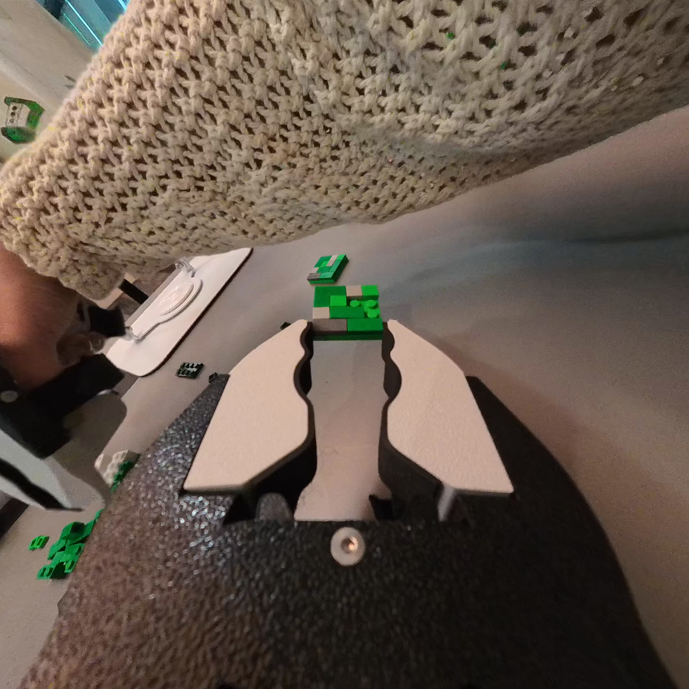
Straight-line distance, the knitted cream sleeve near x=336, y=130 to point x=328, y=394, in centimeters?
14.5 cm
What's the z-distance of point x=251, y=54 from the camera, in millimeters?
107 mm
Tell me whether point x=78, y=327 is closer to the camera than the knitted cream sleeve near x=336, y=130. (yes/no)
No
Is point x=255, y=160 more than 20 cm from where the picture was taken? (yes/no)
No
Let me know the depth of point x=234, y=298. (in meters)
0.349 m
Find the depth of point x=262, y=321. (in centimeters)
28.9 cm
